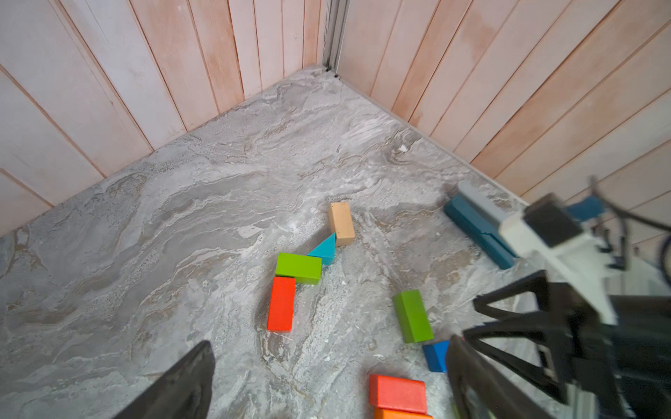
Measured from the camera, the spot at pixel (431, 267) is 388 millimetres away.
Comparing the spot at pixel (331, 60) and the spot at pixel (603, 159), the more distant object is the spot at pixel (331, 60).
Depth-wise, the spot at pixel (394, 151) exceeds the spot at pixel (88, 83) by 217 millimetres.
The distance from the spot at pixel (603, 159) to the spot at pixel (431, 267) is 402 millimetres.
Comparing the spot at pixel (143, 218) and the spot at pixel (475, 184), the more distant object is the spot at pixel (475, 184).
